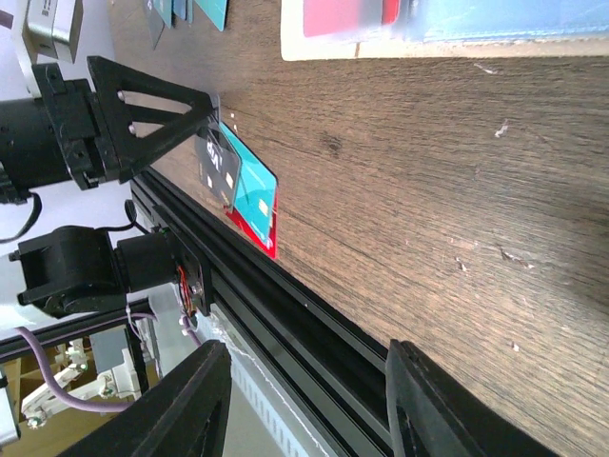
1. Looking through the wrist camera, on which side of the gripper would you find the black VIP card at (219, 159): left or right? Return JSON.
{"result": "left"}
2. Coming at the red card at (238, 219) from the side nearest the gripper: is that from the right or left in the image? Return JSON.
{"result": "right"}
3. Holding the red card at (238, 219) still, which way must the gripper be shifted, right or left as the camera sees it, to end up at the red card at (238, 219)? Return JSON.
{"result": "left"}
